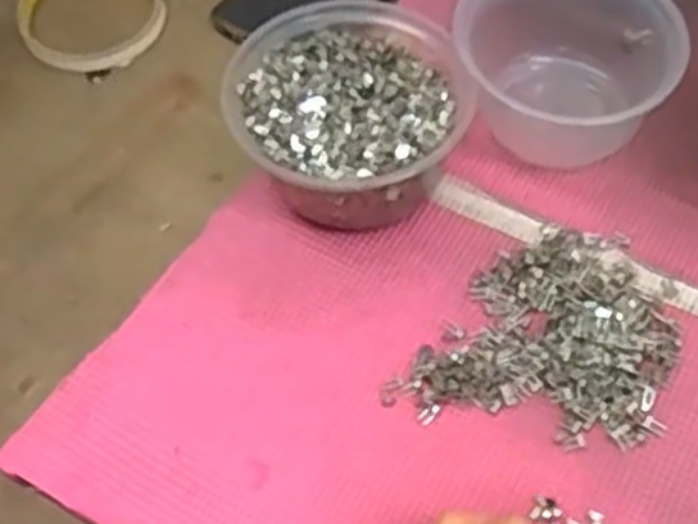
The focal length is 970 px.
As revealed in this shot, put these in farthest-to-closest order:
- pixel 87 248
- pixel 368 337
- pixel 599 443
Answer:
pixel 87 248 → pixel 368 337 → pixel 599 443

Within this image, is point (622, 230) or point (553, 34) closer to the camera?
point (622, 230)

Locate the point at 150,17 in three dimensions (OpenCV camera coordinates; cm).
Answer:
(-11.1, -13.9, 60.1)

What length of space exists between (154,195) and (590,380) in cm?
24.7

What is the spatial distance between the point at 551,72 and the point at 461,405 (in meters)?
0.205

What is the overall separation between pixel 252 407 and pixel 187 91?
212 mm

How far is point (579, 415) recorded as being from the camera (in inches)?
16.51

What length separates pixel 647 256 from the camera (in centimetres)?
46.9

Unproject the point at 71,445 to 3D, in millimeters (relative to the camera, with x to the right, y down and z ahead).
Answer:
(-119, 80, 434)

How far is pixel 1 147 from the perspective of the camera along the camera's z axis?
0.560 metres

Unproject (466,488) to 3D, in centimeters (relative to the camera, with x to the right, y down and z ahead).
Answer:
(5.0, 9.7, 40.9)

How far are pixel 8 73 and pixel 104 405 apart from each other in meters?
0.230

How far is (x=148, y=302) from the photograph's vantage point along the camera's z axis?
0.481 meters

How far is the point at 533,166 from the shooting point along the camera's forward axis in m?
0.511

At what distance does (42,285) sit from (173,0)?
0.670 ft

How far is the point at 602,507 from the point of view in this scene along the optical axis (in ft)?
1.297

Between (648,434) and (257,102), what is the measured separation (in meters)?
0.236

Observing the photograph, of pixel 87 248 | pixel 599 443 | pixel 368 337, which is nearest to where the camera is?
pixel 599 443

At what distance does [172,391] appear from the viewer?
1.463ft

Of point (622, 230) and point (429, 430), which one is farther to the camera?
point (622, 230)

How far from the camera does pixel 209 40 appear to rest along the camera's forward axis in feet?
1.948

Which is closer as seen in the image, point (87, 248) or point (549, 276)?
point (549, 276)

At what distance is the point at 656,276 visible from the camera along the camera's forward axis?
0.460 m
